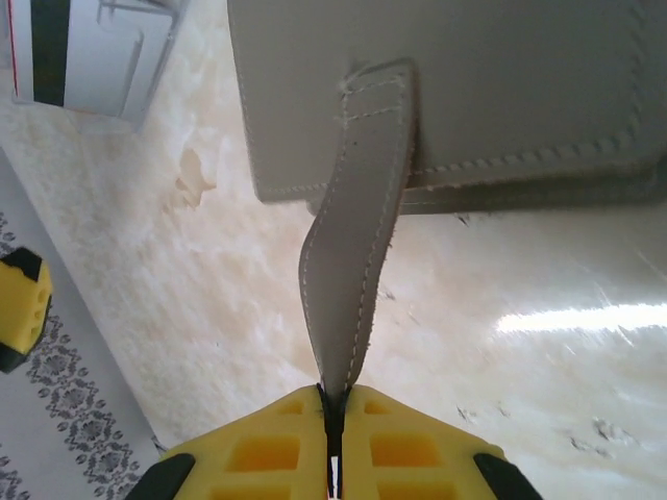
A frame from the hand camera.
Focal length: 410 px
1. From the camera's viewpoint, is the surface at x=340, y=304 closer in than the surface at x=179, y=194? Reply YES or NO.
YES
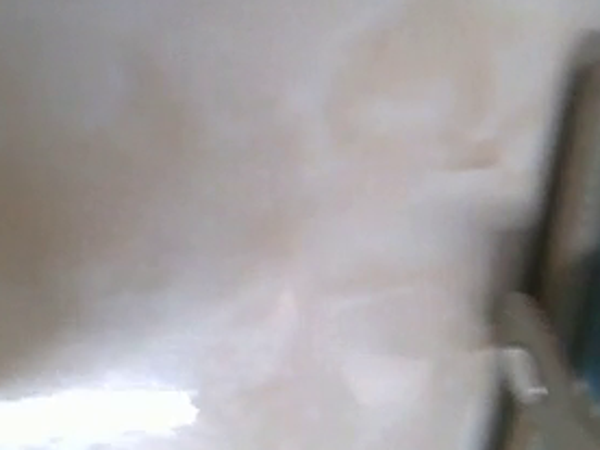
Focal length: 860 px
2. From the camera's viewpoint, is the surface at x=566, y=20 closer in than the surface at x=157, y=120? Reply YES or NO.
NO
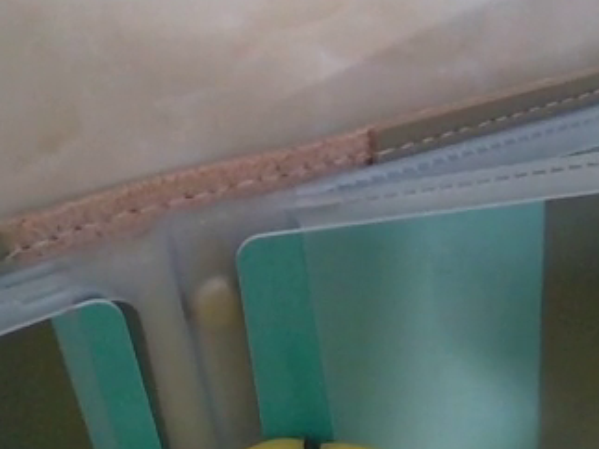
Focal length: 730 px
3. From the camera's viewpoint, is the surface at x=76, y=6 closer in than the surface at x=397, y=91? Reply YES or NO.
YES
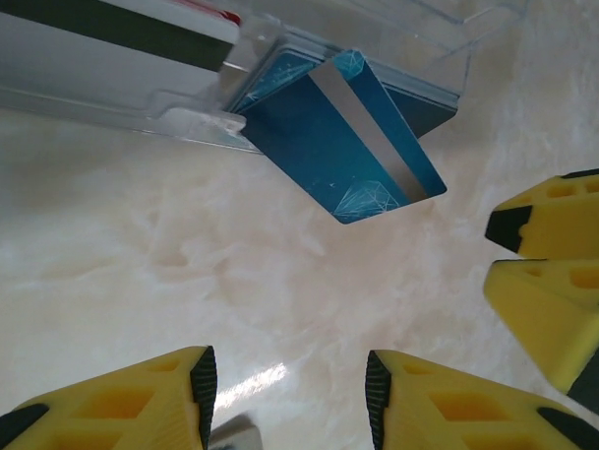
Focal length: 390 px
4. From the camera's viewpoint, is the surface at x=525, y=202 closer in than the surface at x=533, y=4? Reply YES or NO.
YES
